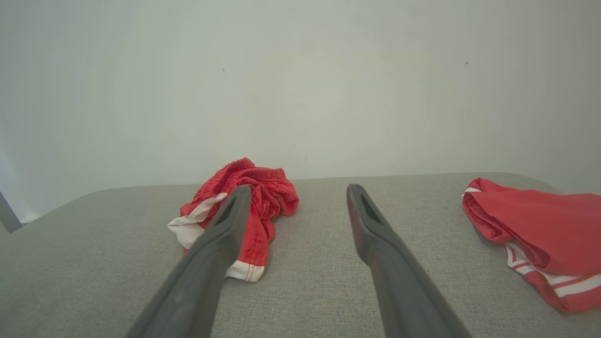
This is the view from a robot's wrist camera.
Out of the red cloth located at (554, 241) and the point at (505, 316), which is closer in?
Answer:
The point at (505, 316)
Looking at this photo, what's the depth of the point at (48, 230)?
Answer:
About 44.3 centimetres
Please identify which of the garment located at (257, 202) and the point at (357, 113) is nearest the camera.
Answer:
The garment located at (257, 202)
